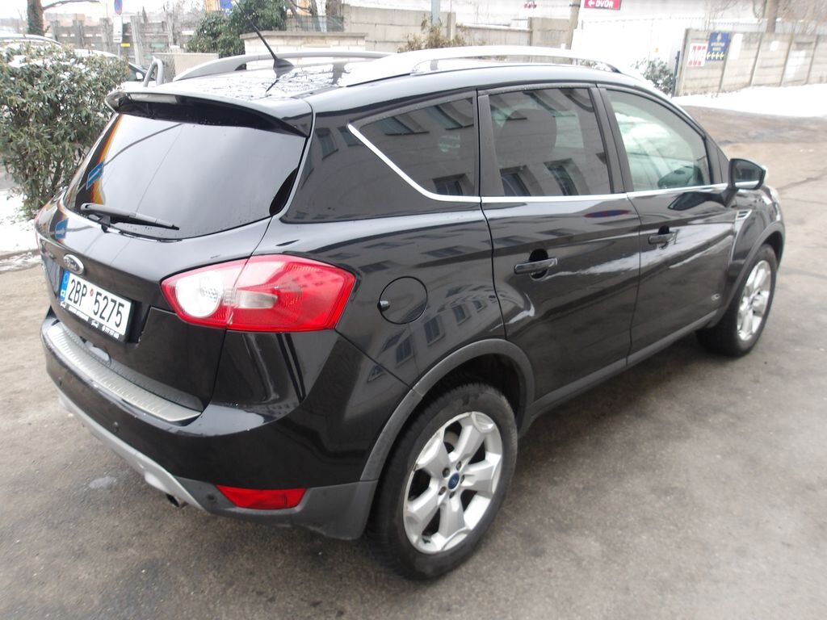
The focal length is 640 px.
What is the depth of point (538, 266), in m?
2.08
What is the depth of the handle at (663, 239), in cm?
273.0
